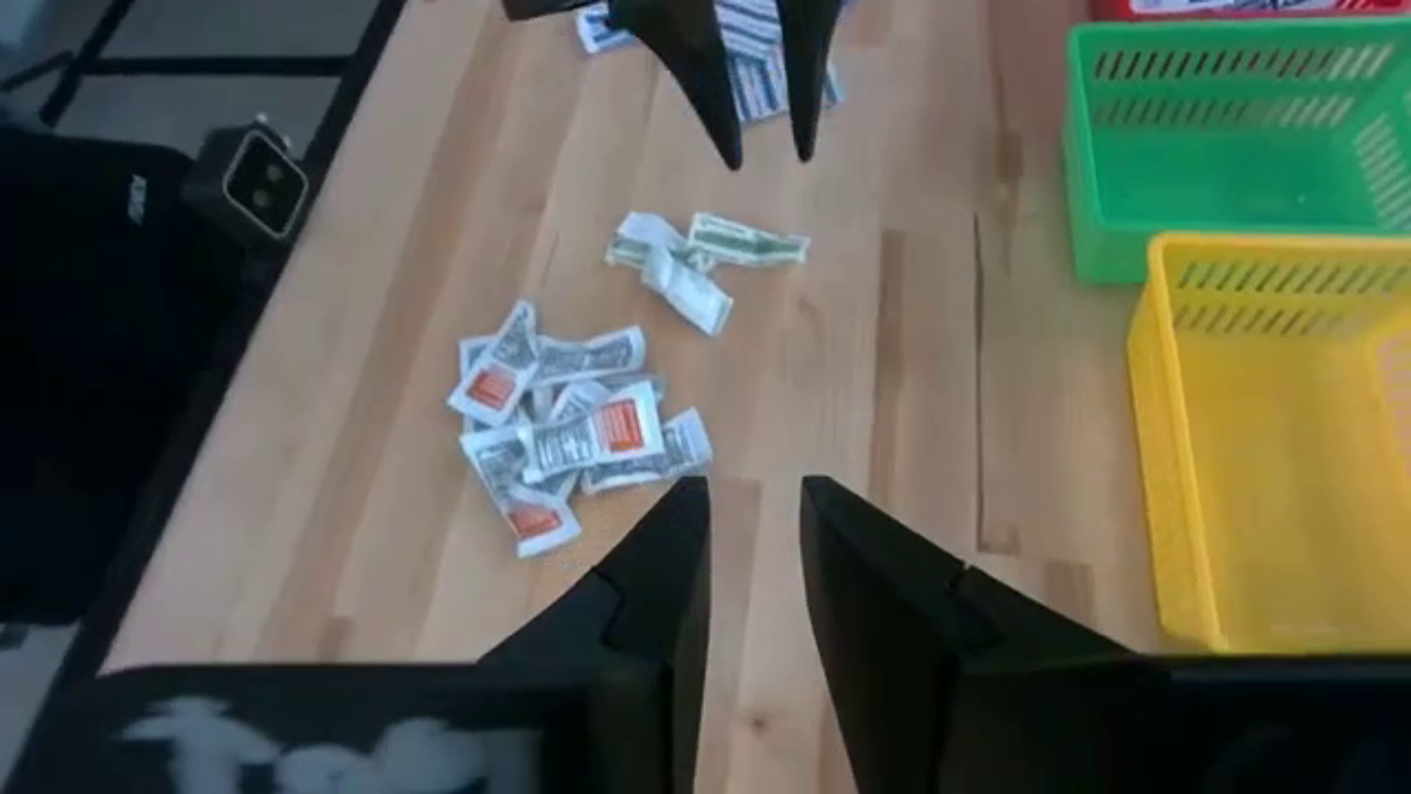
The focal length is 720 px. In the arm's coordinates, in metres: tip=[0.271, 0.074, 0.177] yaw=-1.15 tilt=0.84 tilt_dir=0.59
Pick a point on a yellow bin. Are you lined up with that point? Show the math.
Yellow bin: pixel (1271, 327)
Where the gripper would land if lowered straight down: (819, 659)
Offset right in the image ≈ 0.193 m
Offset up in the image ≈ 0.123 m
Image right, in the arm's axes = (cos(yaw), sin(yaw)) = (cos(-1.15), sin(-1.15)) = (0.408, -0.913)
Image up, in the arm's axes = (-sin(yaw), cos(yaw)) = (0.913, 0.408)
Move = offset right · image right + offset up · image up = 0.193 · (0.408, -0.913) + 0.123 · (0.913, 0.408) = (0.191, -0.126) m
New position = tip + move = (0.271, 0.074) + (0.191, -0.126) = (0.462, -0.052) m
Distance to move = √(0.191² + (-0.126)²) = 0.229 m
Lined up (within 0.02 m)? 0.229 ≥ 0.02, so no
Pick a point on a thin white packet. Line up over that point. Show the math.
Thin white packet: pixel (688, 453)
Where the gripper would land if lowered straight down: (819, 659)
Offset right in the image ≈ -0.049 m
Offset up in the image ≈ 0.083 m
Image right, in the arm's axes = (cos(yaw), sin(yaw)) = (cos(-1.15), sin(-1.15)) = (0.408, -0.913)
Image up, in the arm's axes = (-sin(yaw), cos(yaw)) = (0.913, 0.408)
Move = offset right · image right + offset up · image up = -0.049 · (0.408, -0.913) + 0.083 · (0.913, 0.408) = (0.056, 0.079) m
New position = tip + move = (0.271, 0.074) + (0.056, 0.079) = (0.327, 0.153) m
Distance to move = √(0.056² + 0.079²) = 0.097 m
Lined up to begin with (within 0.02 m)? 0.097 ≥ 0.02, so no
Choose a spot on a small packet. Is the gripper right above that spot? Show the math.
Small packet: pixel (497, 378)
Where the gripper would land if lowered straight down: (819, 659)
Offset right in the image ≈ -0.140 m
Offset up in the image ≈ 0.125 m
Image right, in the arm's axes = (cos(yaw), sin(yaw)) = (cos(-1.15), sin(-1.15)) = (0.408, -0.913)
Image up, in the arm's axes = (-sin(yaw), cos(yaw)) = (0.913, 0.408)
Move = offset right · image right + offset up · image up = -0.140 · (0.408, -0.913) + 0.125 · (0.913, 0.408) = (0.057, 0.179) m
New position = tip + move = (0.271, 0.074) + (0.057, 0.179) = (0.328, 0.253) m
Distance to move = √(0.057² + 0.179²) = 0.188 m
Lined up (within 0.02 m)? 0.188 ≥ 0.02, so no
